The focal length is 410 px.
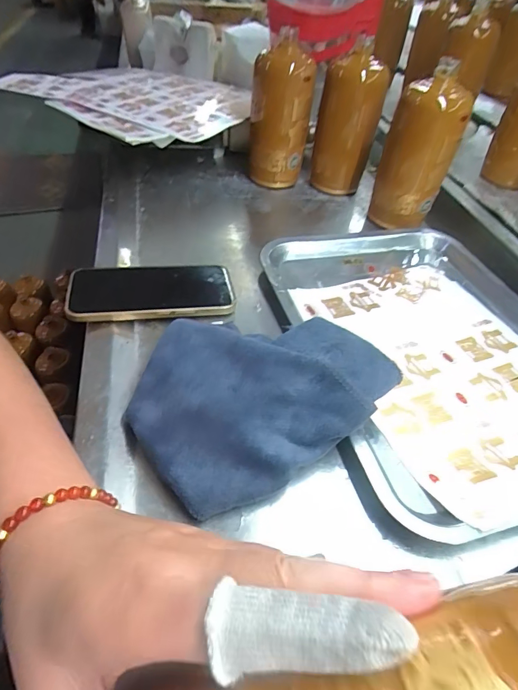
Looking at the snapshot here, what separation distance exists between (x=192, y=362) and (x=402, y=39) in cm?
127.4

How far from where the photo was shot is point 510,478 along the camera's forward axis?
31.1cm

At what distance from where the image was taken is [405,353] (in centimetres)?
40.0

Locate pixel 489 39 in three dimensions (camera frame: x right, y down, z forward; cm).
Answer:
(41.3, -54.8, 74.3)

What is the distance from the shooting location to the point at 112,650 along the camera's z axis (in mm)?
137

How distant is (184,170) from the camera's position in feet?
2.17

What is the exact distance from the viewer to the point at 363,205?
621 millimetres

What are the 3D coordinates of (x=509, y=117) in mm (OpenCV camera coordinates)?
(368, -335, 609)

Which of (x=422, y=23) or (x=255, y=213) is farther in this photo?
(x=422, y=23)

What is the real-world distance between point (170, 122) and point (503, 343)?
505 mm

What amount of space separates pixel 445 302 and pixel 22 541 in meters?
0.45

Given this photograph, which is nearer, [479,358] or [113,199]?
[479,358]

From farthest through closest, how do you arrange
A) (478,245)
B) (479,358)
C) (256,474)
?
(478,245) → (479,358) → (256,474)

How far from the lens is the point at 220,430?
11.13 inches

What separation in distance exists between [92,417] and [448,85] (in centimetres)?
53.2

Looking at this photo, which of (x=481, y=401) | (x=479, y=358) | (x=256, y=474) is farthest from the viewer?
(x=479, y=358)

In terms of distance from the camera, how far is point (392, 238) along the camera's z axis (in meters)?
0.54

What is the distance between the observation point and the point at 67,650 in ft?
0.47

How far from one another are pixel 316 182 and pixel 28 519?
0.60m

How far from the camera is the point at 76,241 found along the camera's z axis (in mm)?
1982

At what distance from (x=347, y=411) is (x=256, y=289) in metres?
0.20

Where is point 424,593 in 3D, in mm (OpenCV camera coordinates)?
(55, 82, 137)
